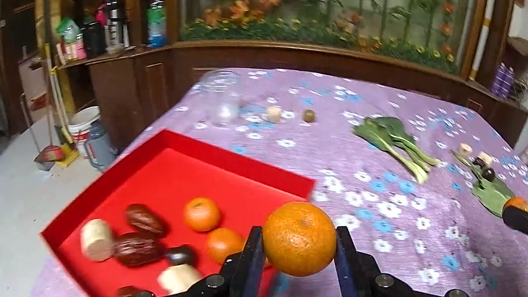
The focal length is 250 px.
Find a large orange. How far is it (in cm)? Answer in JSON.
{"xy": [299, 234], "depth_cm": 10.2}
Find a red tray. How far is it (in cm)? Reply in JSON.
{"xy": [174, 168], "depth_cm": 30.5}
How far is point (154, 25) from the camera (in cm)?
106.2
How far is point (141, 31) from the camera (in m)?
1.10
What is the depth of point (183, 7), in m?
1.11
